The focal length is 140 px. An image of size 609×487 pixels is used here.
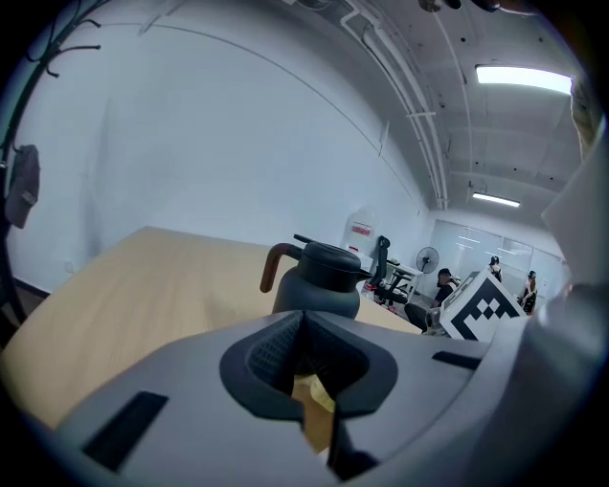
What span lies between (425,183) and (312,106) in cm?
423.6

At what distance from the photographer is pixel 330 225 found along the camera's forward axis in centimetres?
153.9

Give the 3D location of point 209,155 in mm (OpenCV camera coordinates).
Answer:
(-624, -574, 763)

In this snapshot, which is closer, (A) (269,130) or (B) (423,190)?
(A) (269,130)

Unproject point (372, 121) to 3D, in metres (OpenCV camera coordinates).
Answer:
(0.923, -1.664, 1.525)

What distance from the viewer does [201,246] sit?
2.265 feet

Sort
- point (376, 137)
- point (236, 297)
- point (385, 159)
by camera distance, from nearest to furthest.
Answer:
point (236, 297) → point (376, 137) → point (385, 159)

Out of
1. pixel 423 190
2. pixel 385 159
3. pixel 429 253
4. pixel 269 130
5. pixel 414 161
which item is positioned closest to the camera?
pixel 269 130

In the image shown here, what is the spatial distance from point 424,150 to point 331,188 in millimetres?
2347

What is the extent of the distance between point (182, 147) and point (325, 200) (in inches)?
48.99

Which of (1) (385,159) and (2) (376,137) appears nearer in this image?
(2) (376,137)

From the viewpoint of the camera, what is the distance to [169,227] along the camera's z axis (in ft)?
2.420

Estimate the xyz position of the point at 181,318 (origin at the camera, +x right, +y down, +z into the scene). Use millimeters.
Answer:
(-281, 172, 254)

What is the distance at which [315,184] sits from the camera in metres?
1.295

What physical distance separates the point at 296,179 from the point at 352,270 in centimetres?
112.8

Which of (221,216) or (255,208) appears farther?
(255,208)

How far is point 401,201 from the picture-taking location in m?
2.514

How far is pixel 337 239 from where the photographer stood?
5.451ft

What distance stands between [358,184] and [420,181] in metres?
2.949

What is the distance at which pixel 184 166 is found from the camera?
69.4 cm

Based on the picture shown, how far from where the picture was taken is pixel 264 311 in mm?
398

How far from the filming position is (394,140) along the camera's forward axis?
1931 mm

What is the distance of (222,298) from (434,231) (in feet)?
20.077
